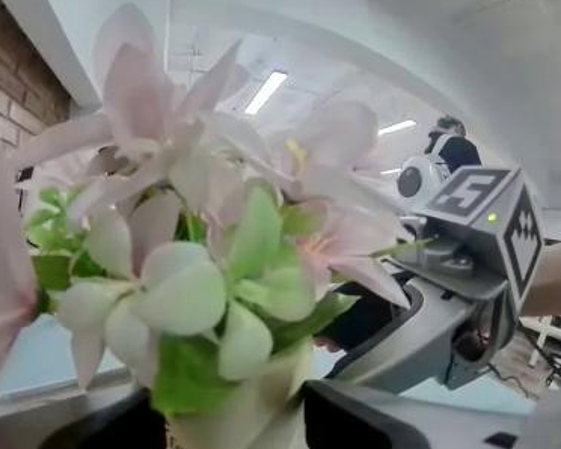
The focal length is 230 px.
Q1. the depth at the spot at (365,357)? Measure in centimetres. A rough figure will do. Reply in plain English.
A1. The spot at (365,357) has a depth from the camera of 9 cm.

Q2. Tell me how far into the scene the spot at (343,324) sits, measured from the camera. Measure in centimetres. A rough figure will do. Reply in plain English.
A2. Seen from the camera, the spot at (343,324) lies at a depth of 17 cm.

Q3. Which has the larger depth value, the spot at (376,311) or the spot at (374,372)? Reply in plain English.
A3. When the spot at (376,311) and the spot at (374,372) are compared by camera distance, the farther is the spot at (376,311).

